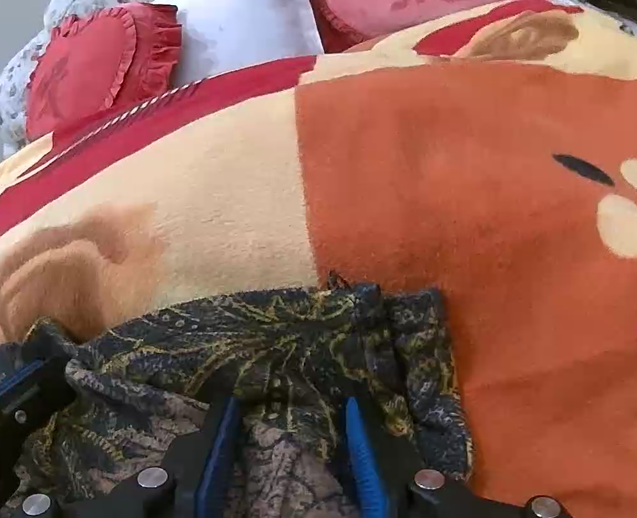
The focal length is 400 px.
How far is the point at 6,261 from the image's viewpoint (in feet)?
0.52

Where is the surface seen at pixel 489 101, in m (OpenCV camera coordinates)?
(0.076, -0.072, 0.156)

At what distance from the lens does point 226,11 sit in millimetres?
522

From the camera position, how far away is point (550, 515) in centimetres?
5.8

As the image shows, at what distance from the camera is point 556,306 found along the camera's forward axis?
0.10 metres

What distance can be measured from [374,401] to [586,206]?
100 millimetres

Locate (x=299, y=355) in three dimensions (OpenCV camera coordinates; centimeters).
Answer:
(-0.5, 2.8, 11.1)

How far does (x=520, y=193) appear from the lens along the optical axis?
0.12 meters

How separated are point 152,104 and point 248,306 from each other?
219 mm

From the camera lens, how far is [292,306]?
11.6 cm

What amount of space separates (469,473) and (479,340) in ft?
0.13

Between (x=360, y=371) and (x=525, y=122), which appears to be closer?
(x=360, y=371)

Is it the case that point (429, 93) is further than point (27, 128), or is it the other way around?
point (27, 128)

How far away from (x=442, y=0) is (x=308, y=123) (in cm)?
50.1

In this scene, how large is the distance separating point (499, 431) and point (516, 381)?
1.5 centimetres

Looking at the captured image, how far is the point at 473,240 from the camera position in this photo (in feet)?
0.39

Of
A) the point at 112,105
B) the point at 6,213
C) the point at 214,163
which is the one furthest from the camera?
the point at 112,105

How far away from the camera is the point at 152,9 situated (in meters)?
0.49

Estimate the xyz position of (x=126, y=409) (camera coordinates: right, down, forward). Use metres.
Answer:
(-0.061, 0.046, 0.108)

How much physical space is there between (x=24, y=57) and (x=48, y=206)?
83.3 cm

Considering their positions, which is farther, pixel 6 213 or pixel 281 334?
pixel 6 213

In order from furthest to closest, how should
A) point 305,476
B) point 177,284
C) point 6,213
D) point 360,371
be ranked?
1. point 6,213
2. point 177,284
3. point 360,371
4. point 305,476

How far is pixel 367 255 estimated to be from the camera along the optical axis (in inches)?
4.90
